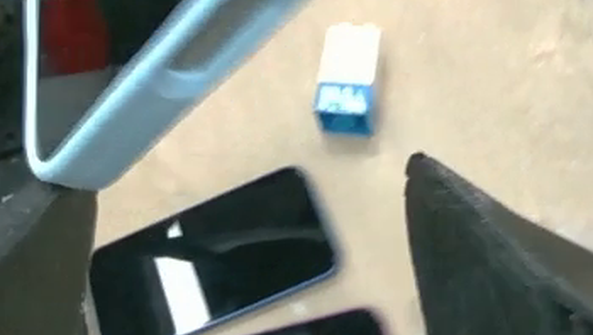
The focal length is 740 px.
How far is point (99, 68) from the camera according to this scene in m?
0.120

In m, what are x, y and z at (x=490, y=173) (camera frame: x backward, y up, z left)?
(-0.429, -0.002, -0.110)

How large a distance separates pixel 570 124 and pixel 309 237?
0.164 m

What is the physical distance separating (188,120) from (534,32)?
22.5 centimetres

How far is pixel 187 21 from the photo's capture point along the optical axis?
0.284 feet

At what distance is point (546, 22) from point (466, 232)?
0.386 m

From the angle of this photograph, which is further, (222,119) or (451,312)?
(222,119)

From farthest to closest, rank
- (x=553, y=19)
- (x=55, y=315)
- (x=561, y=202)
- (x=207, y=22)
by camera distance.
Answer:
(x=553, y=19) > (x=561, y=202) > (x=55, y=315) > (x=207, y=22)

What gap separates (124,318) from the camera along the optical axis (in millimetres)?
429

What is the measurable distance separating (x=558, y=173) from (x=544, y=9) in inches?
4.35

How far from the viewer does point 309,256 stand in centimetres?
42.2

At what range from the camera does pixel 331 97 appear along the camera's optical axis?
429 mm

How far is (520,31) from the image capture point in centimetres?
45.9

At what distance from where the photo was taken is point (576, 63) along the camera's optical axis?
0.445 metres

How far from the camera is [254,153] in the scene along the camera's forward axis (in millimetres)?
460

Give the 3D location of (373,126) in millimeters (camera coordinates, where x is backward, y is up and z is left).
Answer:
(-448, 26, -46)

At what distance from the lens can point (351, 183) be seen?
44.1 centimetres

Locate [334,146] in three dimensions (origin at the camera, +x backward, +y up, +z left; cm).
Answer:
(-45.3, 1.4, -2.3)

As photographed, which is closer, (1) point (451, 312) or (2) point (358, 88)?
(1) point (451, 312)

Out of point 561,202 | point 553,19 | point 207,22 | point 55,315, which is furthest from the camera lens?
point 553,19

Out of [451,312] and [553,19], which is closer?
[451,312]

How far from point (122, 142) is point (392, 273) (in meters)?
0.327

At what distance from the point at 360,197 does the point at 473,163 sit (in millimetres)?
68
